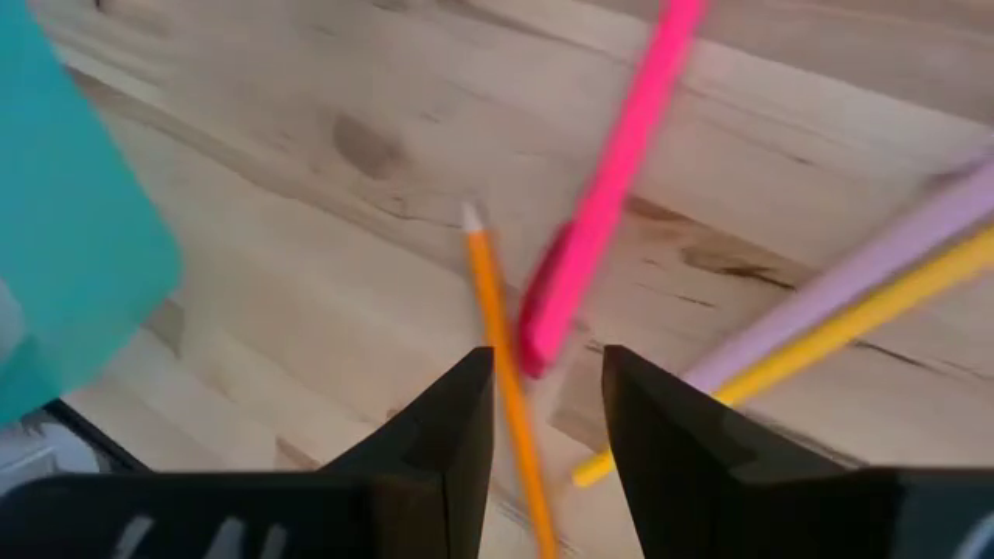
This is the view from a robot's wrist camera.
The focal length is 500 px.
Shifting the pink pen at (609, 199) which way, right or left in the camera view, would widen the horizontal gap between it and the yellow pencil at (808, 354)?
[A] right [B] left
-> B
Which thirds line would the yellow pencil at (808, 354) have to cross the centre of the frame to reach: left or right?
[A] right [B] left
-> B
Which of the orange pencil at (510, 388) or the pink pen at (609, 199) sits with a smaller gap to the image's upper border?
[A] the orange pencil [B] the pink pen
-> B
